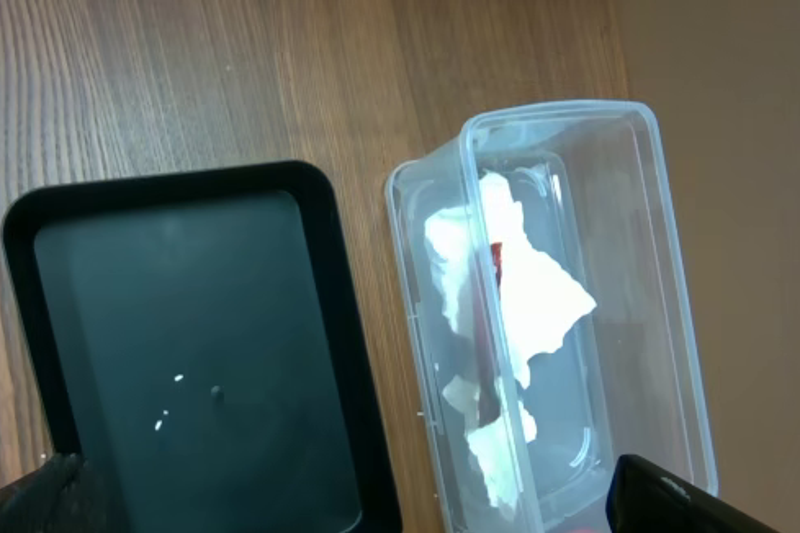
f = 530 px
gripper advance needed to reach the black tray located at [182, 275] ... 9 in.
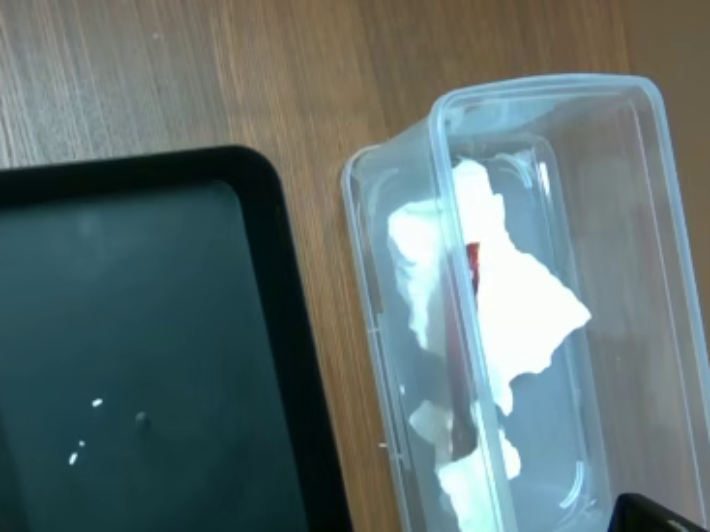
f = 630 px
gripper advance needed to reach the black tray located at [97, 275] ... 9 in.
